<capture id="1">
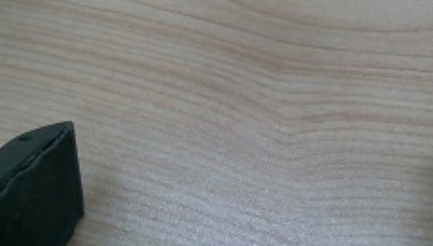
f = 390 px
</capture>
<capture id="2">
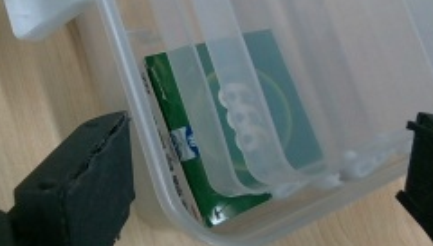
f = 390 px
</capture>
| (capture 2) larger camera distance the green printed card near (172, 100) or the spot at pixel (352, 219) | spot at pixel (352, 219) |
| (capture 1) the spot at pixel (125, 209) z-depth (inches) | 4 |
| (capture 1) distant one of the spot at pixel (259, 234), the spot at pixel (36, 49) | spot at pixel (36, 49) |
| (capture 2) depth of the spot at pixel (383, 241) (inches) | 12 |
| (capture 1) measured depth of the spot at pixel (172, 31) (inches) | 5 |
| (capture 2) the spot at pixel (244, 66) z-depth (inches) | 8 |
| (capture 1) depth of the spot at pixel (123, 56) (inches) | 5 |
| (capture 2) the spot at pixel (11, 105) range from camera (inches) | 9 |
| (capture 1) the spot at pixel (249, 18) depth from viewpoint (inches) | 5 |
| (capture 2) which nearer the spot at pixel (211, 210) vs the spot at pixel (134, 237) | spot at pixel (211, 210) |
